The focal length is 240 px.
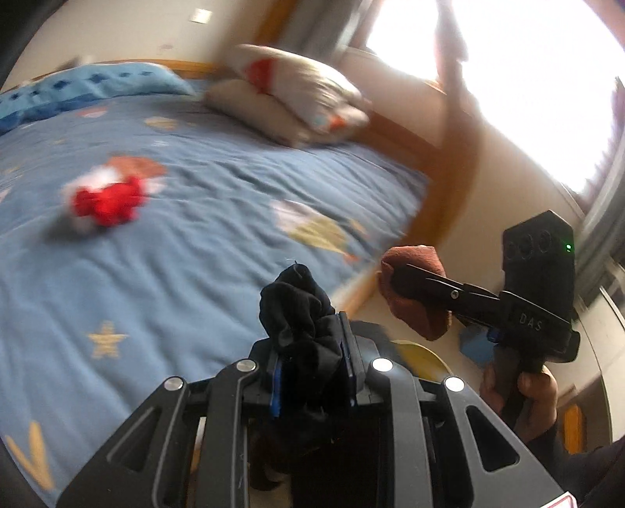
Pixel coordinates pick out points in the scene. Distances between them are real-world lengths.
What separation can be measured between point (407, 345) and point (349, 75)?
123.1 centimetres

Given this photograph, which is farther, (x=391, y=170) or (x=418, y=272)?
(x=391, y=170)

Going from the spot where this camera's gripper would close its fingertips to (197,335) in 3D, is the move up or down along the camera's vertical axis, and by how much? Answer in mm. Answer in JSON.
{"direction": "down", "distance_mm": 35}

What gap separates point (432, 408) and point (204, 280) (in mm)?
241

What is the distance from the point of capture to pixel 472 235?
3.224 ft

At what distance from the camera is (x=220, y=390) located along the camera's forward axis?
63 mm

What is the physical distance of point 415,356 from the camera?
0.49 metres

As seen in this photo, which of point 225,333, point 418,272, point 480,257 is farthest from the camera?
point 480,257

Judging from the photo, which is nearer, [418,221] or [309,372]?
[309,372]

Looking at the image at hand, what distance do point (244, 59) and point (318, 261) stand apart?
82.4 centimetres

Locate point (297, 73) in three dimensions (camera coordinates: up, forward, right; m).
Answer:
(0.599, 0.594, -0.053)

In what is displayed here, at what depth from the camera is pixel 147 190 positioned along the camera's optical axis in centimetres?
29.1

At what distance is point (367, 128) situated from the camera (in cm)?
99.4

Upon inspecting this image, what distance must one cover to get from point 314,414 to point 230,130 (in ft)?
2.55

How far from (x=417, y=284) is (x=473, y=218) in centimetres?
109.3

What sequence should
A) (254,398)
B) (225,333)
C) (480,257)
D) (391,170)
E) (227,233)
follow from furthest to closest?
(480,257) > (391,170) > (227,233) > (225,333) > (254,398)

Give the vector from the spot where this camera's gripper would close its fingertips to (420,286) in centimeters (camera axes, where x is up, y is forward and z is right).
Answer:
(1.9, 0.6, 6.5)

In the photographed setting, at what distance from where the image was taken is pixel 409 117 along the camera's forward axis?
35.15 inches

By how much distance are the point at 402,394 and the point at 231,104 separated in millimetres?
946

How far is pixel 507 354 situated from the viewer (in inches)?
5.20

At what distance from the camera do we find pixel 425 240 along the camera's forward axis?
57.0 centimetres

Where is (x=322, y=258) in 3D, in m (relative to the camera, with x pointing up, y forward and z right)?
(0.004, 0.355, 0.013)

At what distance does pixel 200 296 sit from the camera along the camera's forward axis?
0.23 metres

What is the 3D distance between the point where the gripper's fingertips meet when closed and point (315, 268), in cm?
20.7

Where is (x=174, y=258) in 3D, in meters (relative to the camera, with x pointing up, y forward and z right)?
(0.002, 0.237, -0.157)

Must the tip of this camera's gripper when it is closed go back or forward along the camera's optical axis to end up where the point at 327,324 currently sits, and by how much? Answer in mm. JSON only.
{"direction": "back", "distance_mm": 21}

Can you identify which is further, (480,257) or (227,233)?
(480,257)
